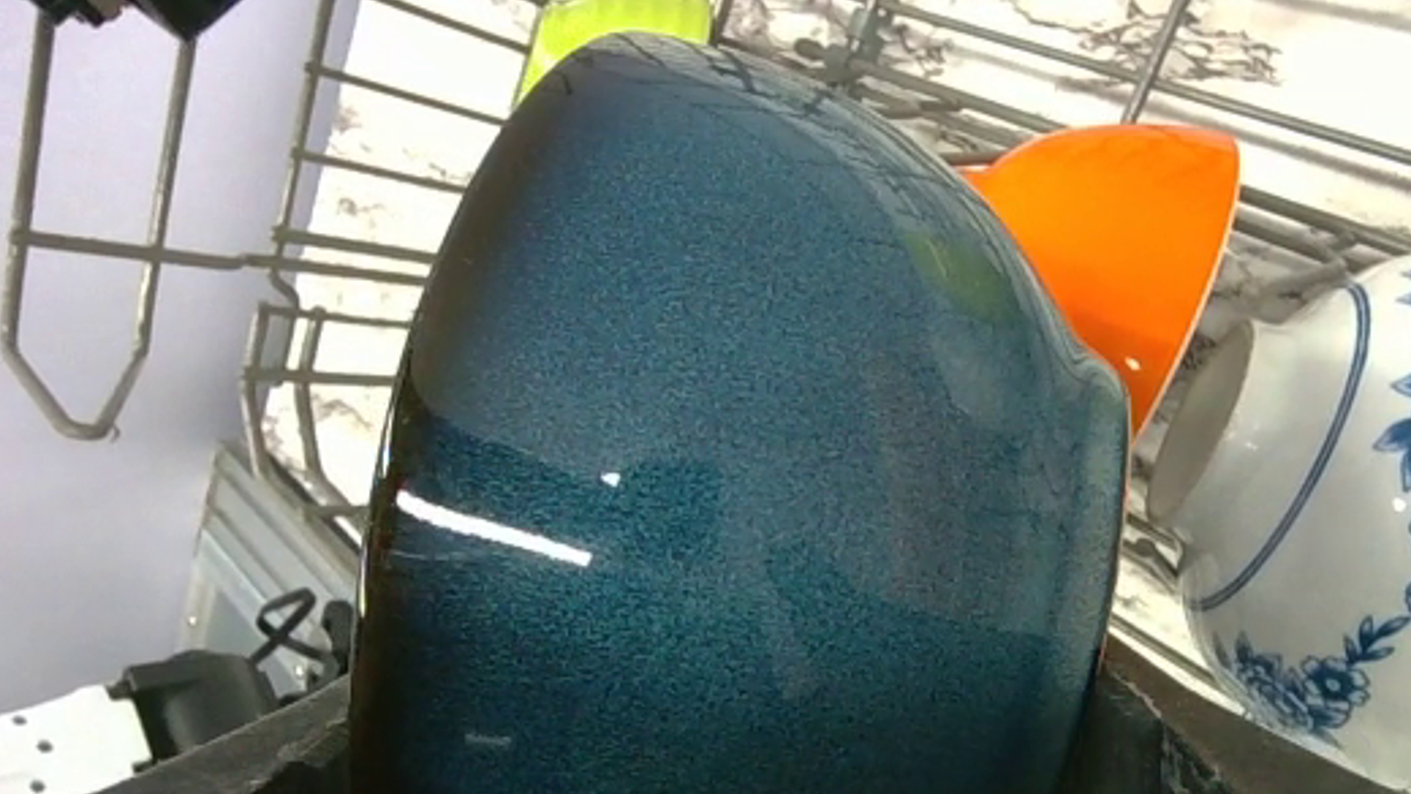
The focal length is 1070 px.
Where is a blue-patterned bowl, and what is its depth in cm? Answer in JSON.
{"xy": [740, 553], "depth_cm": 9.1}
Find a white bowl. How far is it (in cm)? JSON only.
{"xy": [1406, 482], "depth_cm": 18.0}
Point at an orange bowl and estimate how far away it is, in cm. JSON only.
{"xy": [1116, 210], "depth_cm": 22.8}
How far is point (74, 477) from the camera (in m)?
0.694
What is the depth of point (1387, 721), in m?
0.189
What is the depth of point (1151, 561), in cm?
34.1
